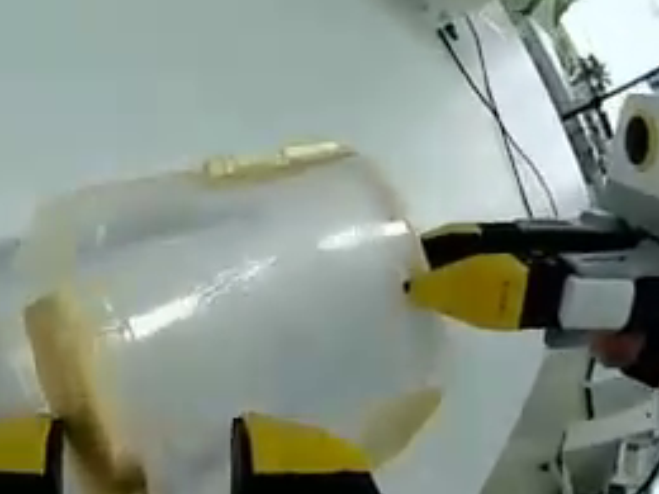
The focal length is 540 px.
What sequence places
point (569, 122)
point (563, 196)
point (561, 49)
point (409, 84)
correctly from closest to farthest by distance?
point (409, 84) < point (563, 196) < point (569, 122) < point (561, 49)

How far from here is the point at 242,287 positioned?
6.47 inches

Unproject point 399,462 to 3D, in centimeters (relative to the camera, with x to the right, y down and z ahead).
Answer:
(5.2, 13.4, 31.9)

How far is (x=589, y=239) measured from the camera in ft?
0.859

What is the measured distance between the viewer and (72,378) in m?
0.104

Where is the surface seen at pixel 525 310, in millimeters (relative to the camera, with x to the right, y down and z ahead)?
(83, 27, 212)

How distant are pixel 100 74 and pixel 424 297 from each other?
17.6 cm

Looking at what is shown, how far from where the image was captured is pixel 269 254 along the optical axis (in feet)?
0.573

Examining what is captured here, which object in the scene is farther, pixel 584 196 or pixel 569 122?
pixel 569 122

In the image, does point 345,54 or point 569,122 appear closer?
point 345,54

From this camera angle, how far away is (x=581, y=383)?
12.840 feet

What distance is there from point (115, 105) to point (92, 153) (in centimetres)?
3.1

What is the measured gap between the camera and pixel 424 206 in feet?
1.502

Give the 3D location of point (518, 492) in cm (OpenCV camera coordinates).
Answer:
(110.7, 130.0, 255.7)

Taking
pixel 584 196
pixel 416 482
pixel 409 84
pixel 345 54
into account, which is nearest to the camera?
pixel 416 482

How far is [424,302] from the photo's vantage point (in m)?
0.219

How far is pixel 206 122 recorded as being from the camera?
27.1 centimetres

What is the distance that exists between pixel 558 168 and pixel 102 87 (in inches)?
47.54

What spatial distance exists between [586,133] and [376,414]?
10.518 feet

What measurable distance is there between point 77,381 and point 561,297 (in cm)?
18.5

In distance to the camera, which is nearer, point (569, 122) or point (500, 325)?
point (500, 325)

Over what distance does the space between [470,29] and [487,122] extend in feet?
0.983

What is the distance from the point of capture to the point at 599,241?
0.257 m
